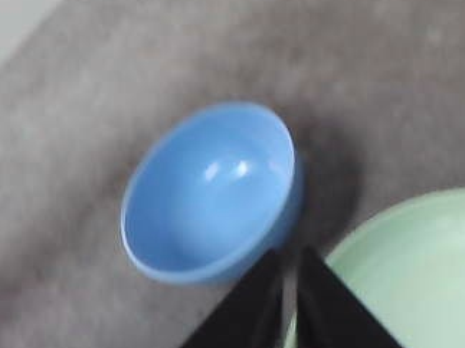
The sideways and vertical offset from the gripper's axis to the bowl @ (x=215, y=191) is 2.1 inches left and 6.3 inches down.
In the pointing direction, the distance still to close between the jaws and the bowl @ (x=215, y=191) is 13.0 inches.
